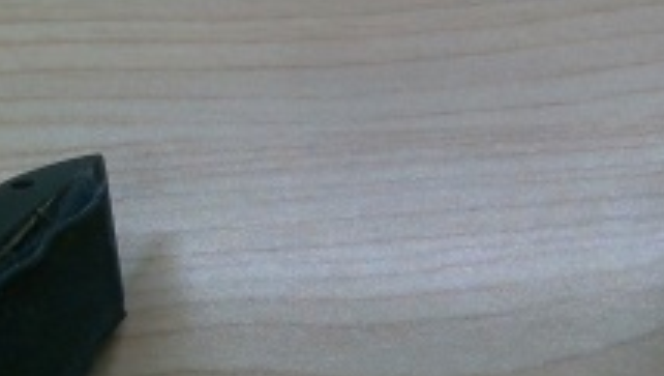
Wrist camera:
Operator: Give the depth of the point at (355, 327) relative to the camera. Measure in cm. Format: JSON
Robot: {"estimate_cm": 9.6}
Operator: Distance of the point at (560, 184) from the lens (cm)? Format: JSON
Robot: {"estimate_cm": 10.2}
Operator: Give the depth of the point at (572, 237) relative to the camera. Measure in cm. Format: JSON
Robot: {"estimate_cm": 9.9}
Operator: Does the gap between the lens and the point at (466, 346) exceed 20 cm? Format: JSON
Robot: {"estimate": false}
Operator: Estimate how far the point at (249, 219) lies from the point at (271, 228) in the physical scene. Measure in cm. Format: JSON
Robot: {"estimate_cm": 0.4}
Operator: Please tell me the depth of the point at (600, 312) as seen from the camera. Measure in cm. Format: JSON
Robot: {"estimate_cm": 9.4}
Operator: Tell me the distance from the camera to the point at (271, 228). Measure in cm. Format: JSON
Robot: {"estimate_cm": 10.3}
